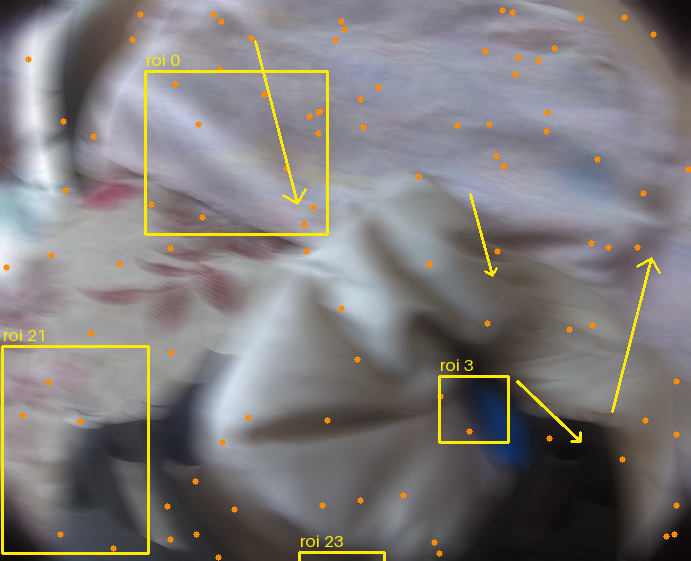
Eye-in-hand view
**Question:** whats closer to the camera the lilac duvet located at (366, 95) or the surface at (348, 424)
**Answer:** the surface at (348, 424)

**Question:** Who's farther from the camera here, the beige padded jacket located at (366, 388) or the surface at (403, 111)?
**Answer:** the surface at (403, 111)

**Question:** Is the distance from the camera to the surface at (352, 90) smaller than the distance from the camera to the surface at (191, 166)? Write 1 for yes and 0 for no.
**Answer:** 1

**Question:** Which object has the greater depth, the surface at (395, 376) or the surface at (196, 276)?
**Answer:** the surface at (196, 276)

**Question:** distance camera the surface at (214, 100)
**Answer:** roughly 13.0 cm

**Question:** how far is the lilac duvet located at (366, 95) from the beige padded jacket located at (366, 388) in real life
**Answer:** roughly 15.7 cm

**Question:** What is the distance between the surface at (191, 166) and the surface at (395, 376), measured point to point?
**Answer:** roughly 18.3 cm

